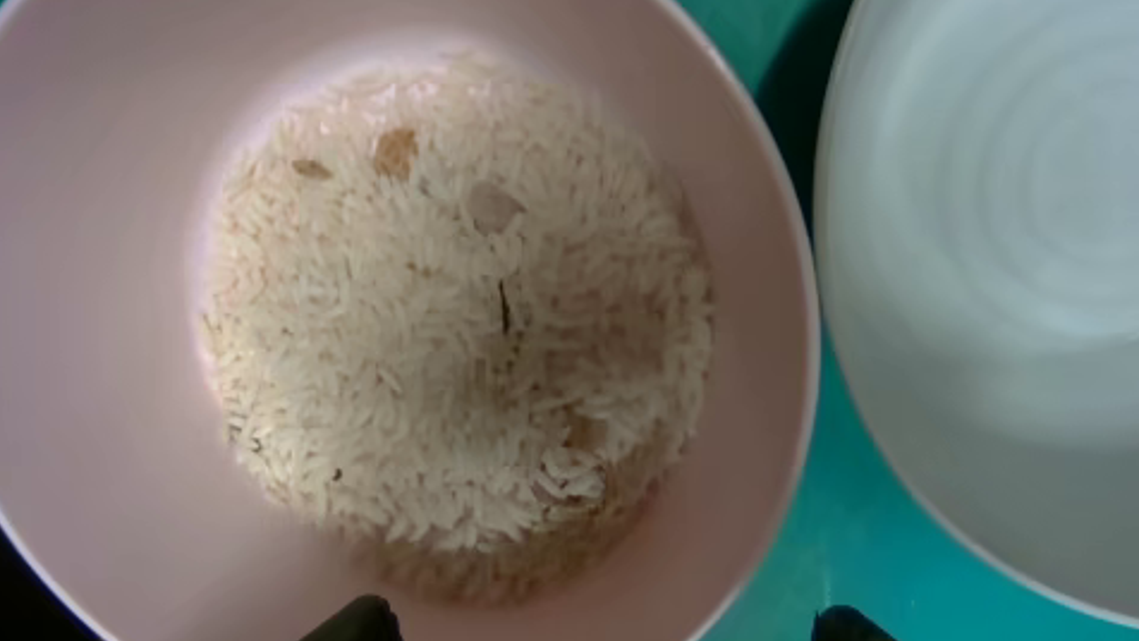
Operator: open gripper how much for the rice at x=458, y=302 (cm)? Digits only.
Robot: 9.2
